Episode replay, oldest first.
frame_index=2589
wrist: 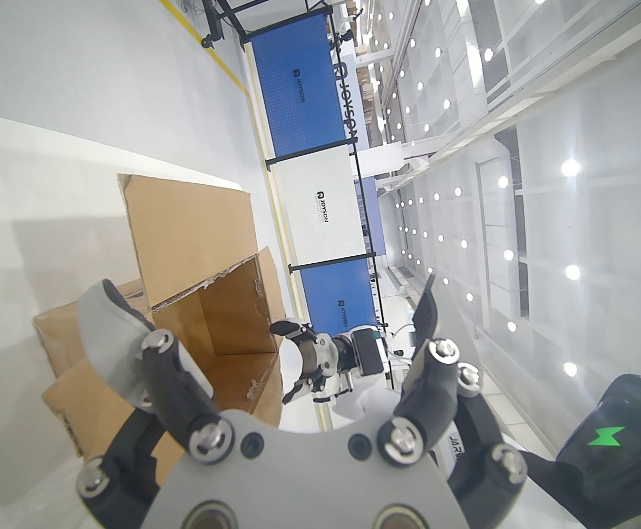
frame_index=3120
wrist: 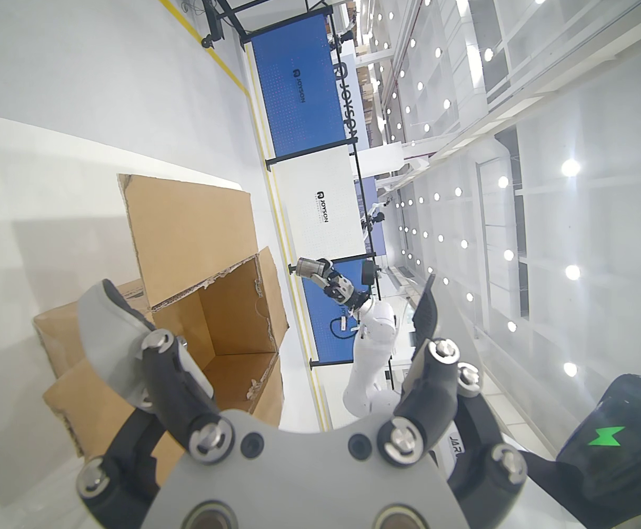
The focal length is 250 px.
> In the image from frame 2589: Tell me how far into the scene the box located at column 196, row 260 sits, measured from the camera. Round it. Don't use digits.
Twenty-nine centimetres.
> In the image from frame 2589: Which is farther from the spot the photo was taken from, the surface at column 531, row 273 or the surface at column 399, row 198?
The surface at column 399, row 198.
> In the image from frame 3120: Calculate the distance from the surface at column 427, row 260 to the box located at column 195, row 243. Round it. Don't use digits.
Seven hundred seventy-five centimetres.
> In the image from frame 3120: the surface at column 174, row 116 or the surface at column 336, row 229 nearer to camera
The surface at column 174, row 116.
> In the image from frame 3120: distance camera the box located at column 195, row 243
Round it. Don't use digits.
Twenty-nine centimetres.
